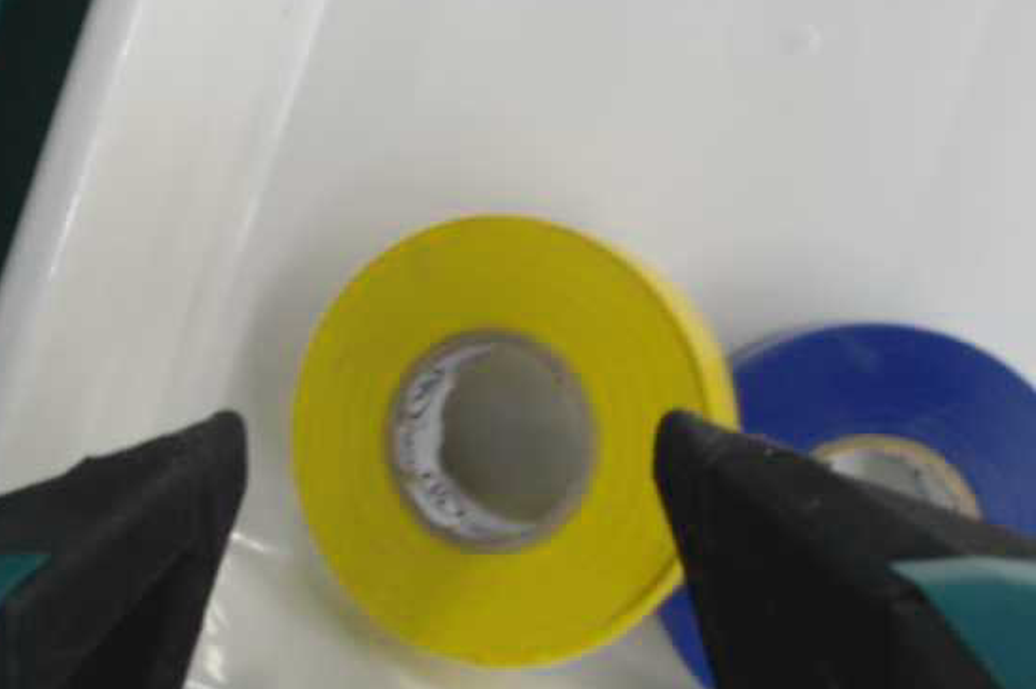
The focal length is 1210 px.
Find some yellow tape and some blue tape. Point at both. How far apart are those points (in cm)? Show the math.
Yellow tape: at (487, 574), depth ≈ 19.6 cm
Blue tape: at (906, 373), depth ≈ 20.0 cm
Offset in the image plane ≈ 7.7 cm
Depth offset = 20.0 - 19.6 = 0.4 cm
Total distance = √(offset in the image plane² + depth offset²) = √(7.7² + 0.4²) = 7.7 cm
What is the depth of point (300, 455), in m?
0.207
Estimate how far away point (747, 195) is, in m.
0.220
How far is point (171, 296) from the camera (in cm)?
22.1
